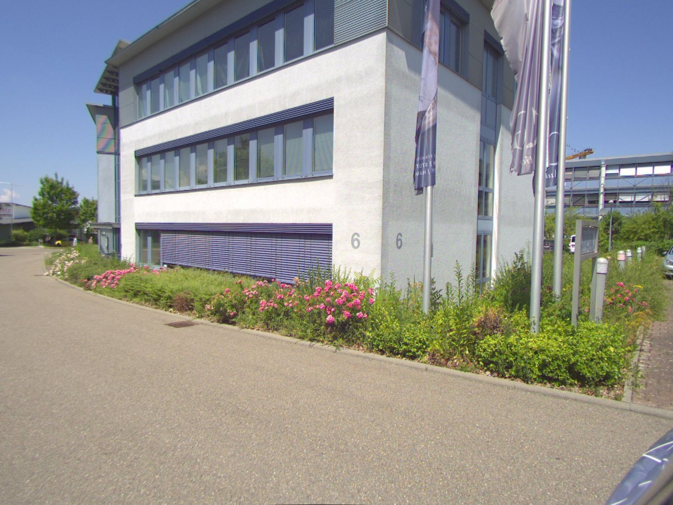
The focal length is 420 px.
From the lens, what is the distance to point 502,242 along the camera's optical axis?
52.6ft

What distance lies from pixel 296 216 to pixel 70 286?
817 centimetres

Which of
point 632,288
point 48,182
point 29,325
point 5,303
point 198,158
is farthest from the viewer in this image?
point 48,182

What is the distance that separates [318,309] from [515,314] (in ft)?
9.51

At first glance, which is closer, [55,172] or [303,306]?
[303,306]

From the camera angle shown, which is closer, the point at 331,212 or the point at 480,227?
the point at 331,212

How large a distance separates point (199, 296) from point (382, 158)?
5159 mm

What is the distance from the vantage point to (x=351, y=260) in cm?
1076

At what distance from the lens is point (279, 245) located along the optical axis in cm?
1264

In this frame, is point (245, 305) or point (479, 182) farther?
point (479, 182)

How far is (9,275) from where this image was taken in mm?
17572

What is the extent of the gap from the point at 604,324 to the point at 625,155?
50.3 metres

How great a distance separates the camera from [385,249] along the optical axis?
1021 cm

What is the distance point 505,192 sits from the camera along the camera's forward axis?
16.1 metres

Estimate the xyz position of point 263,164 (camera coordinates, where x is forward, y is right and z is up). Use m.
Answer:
(13.50, -2.39, 2.76)

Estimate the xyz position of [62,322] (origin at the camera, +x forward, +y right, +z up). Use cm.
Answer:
(757, -508, -126)

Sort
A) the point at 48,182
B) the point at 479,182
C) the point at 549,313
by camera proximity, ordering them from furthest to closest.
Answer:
the point at 48,182
the point at 479,182
the point at 549,313

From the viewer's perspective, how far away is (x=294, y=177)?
12.0 metres

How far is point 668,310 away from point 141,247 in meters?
19.1

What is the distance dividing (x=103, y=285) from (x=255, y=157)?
232 inches

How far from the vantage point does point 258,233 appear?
13.3 metres

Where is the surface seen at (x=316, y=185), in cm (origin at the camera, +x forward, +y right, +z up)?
(1142, -57, 176)

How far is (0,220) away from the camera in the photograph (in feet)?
199
